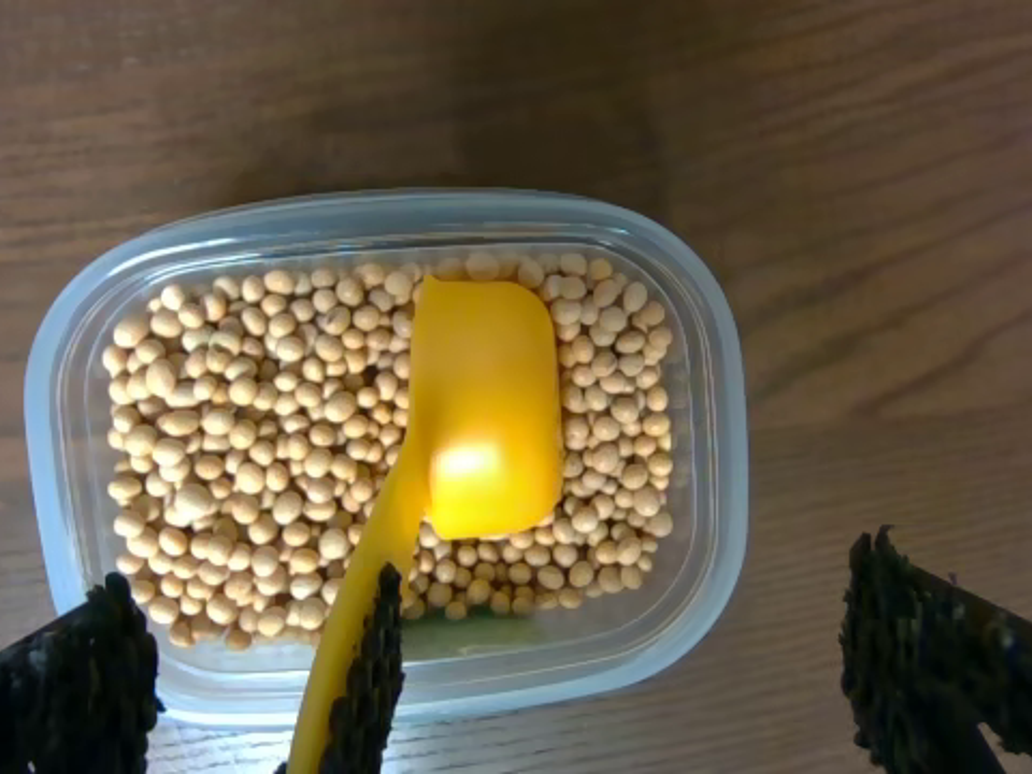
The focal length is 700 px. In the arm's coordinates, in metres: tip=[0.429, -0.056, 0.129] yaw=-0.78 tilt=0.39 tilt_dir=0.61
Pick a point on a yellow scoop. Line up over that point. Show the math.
Yellow scoop: at (476, 469)
Going straight down, the gripper lands at: (457, 526)
Error right in the picture ~ 0.004 m
Error up in the picture ~ 0.013 m
Picture right, in the arm's axes = (cos(yaw), sin(yaw)) = (cos(-0.78), sin(-0.78)) = (0.711, -0.703)
Picture up, in the arm's axes = (-sin(yaw), cos(yaw)) = (0.703, 0.711)
Move = error right * picture right + error up * picture up = 0.004 * (0.711, -0.703) + 0.013 * (0.703, 0.711) = (0.012, 0.006) m
New position = tip + move = (0.429, -0.056) + (0.012, 0.006) = (0.441, -0.050) m
Length of the move = sqrt(0.012**2 + 0.006**2) = 0.013 m
Lined up before the move (within 0.02 m)? 0.013 < 0.02, so yes
